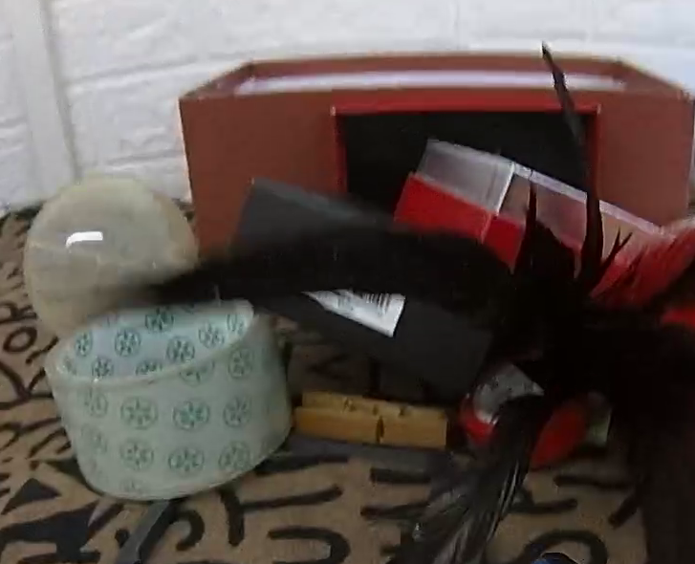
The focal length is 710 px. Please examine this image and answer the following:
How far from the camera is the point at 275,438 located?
0.832ft

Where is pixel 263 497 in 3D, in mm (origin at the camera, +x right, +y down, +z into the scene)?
(-29, 74, 237)

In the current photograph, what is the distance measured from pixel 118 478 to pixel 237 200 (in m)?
0.196

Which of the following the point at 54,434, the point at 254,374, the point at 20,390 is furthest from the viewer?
the point at 20,390

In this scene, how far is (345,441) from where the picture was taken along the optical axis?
26.2 centimetres

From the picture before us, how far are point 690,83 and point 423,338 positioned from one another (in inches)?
16.85

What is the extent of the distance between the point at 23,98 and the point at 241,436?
1.465ft

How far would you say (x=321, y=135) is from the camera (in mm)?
364

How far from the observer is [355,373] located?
29.8 cm

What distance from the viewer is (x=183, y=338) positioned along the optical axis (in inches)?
11.91

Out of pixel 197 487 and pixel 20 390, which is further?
pixel 20 390

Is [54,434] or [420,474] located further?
[54,434]

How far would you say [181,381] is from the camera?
0.227 m

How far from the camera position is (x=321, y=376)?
299 mm

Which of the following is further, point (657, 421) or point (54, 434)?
point (54, 434)

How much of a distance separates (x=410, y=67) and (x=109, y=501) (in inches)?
15.75

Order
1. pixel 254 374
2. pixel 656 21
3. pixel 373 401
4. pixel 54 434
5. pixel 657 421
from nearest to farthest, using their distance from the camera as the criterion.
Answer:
pixel 657 421 < pixel 254 374 < pixel 373 401 < pixel 54 434 < pixel 656 21

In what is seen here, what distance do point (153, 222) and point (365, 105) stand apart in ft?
0.388

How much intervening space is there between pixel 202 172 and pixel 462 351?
218 mm

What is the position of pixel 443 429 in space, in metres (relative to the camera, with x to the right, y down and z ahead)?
(0.035, 0.053, 0.253)

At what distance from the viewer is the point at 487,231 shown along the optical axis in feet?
0.788

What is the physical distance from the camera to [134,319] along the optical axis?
294 mm

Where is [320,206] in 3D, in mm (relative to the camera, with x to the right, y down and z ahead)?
(-9, -26, 247)
